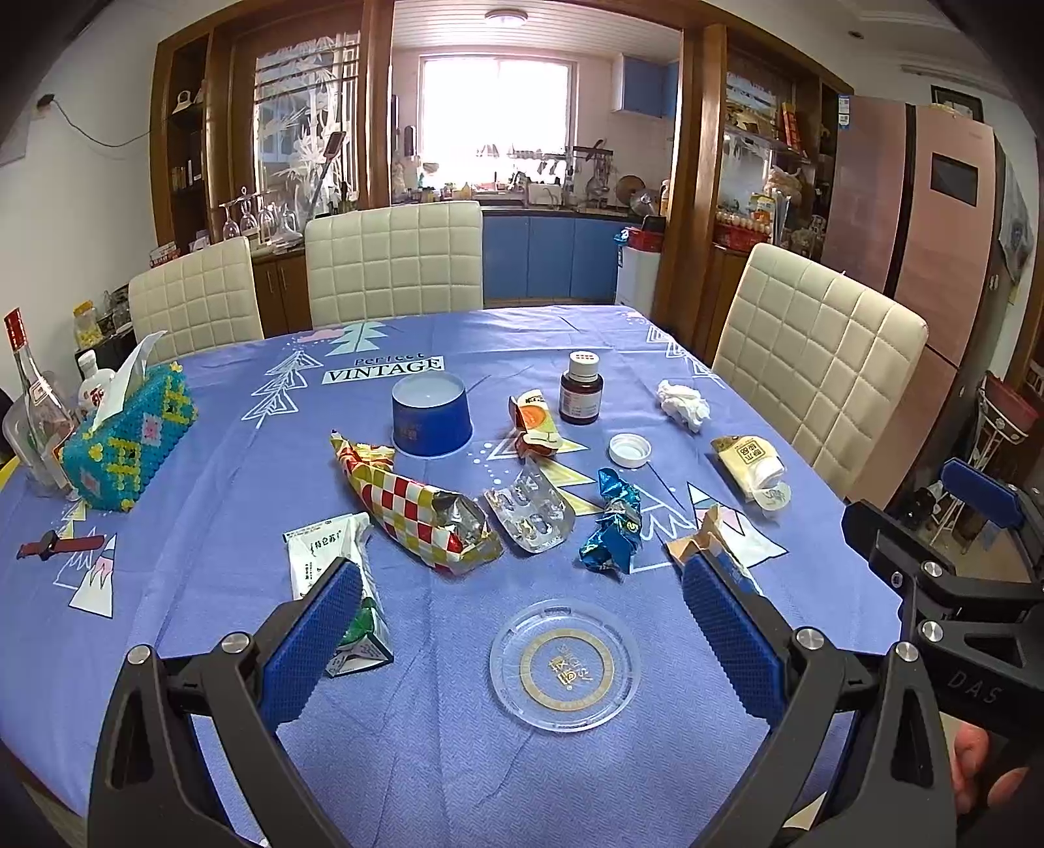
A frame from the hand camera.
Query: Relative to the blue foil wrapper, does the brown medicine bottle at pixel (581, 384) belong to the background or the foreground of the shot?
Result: the background
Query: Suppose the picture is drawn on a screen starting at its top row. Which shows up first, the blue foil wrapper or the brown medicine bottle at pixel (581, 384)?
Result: the brown medicine bottle
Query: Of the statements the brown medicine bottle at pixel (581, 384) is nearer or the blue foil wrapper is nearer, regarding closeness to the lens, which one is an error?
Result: the brown medicine bottle is nearer
